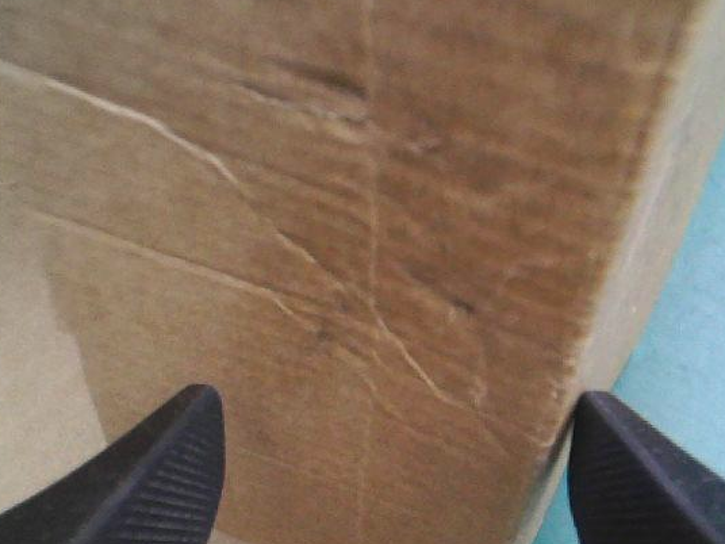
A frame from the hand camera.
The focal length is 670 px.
Prompt: Answer this for the image: the spot at column 179, row 435 closer to the camera than the spot at column 66, row 523?
Response: no

Prompt: How far is the spot at column 355, row 537 to the spot at column 246, row 261?
Response: 8.2 cm

Prompt: What's the camera's distance to the spot at column 506, row 409?
Response: 11.3 cm

Prompt: Please report the distance between the lens and the spot at column 206, row 119.
Response: 9.9 cm

Prompt: the spot at column 355, row 537 vs the spot at column 198, row 437, which is further away
Response: the spot at column 355, row 537

Prompt: If you stretched a string from the spot at column 206, row 119 straight to the spot at column 179, row 435, how long would it be?
Response: 4.7 cm

